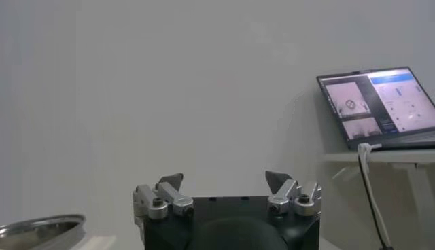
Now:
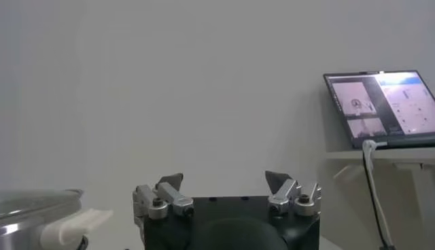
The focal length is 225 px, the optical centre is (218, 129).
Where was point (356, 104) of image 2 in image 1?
[350, 105]
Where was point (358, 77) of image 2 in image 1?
[351, 77]
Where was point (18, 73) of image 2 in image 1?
[11, 94]
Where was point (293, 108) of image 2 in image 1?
[289, 112]
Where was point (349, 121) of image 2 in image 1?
[344, 122]
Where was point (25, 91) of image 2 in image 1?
[20, 112]
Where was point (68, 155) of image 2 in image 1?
[67, 173]
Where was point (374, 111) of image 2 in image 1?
[368, 111]
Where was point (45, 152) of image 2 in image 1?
[45, 172]
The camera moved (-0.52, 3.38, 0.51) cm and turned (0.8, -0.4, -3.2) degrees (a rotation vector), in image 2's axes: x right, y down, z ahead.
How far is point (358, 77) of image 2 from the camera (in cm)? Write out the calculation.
In image 1: (351, 77)
Lens distortion: small
Without the rotation = (351, 77) rotated by (-0.8, 0.4, 3.2) degrees = (355, 88)
Parallax in y = 88 − 77 = 11 px
Pixels from centre = 88 − 129 = -41 px
Depth = (focal length × move down − pixels from centre × move ahead) / parallax = (225 × 3.38 − (-41) × 0.51) / 11 = (760.5 − (-20.91)) / 11 = 781.41 / 11 = 71.0 cm
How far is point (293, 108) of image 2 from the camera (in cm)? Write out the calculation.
In image 1: (289, 112)
Lens distortion: small
Without the rotation = (289, 112) rotated by (-0.8, 0.4, 3.2) degrees = (291, 119)
Parallax in y = 119 − 108 = 11 px
Pixels from centre = 119 − 129 = -10 px
Depth = (focal length × move down − pixels from centre × move ahead) / parallax = (225 × 3.38 − (-10) × 0.51) / 11 = (760.5 − (-5.1)) / 11 = 765.6 / 11 = 69.6 cm
